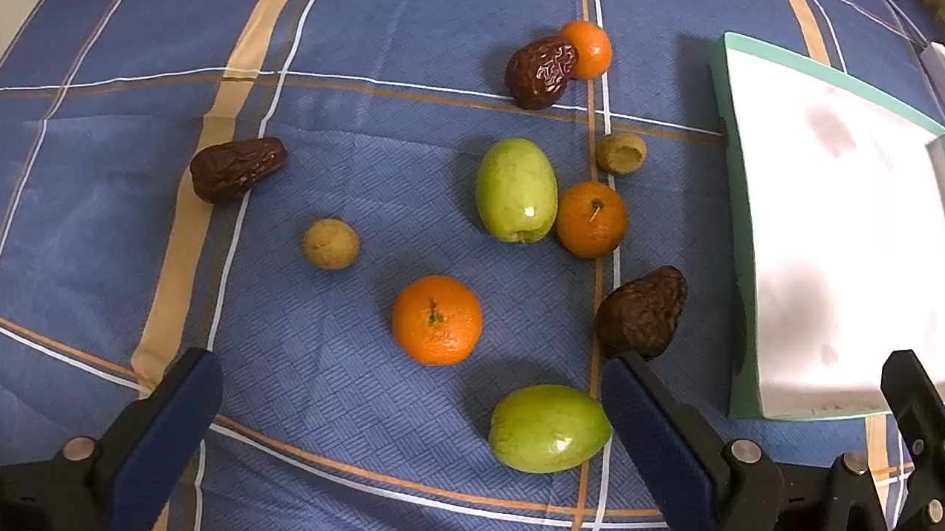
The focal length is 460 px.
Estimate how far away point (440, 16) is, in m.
0.280
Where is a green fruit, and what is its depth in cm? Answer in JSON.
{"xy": [547, 427], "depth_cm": 15.5}
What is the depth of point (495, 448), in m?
0.162
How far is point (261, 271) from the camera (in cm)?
22.7
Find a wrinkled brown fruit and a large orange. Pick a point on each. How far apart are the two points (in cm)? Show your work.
Wrinkled brown fruit: pixel (637, 316), depth ~ 17.0 cm
Large orange: pixel (435, 313), depth ~ 18.1 cm
Offset in the image plane ~ 8.5 cm
Depth offset = 18.1 - 17.0 = 1.1 cm
Distance = sqrt(offset in the image plane**2 + depth offset**2) = sqrt(8.5**2 + 1.1**2) = 8.6 cm
